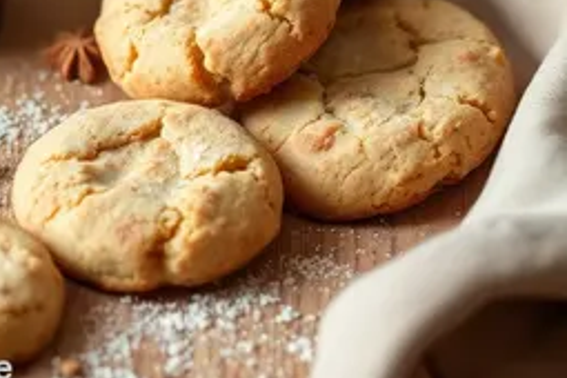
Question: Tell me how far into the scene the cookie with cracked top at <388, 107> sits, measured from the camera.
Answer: Looks like 82.2 centimetres.

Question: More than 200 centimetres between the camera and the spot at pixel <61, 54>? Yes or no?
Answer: no

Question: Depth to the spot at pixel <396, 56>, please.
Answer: Around 84.6 centimetres.

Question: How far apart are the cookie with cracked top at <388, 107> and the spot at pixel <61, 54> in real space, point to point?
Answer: I'd say 10.7 centimetres.

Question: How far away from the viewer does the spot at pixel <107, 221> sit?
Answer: Looks like 77.6 centimetres.

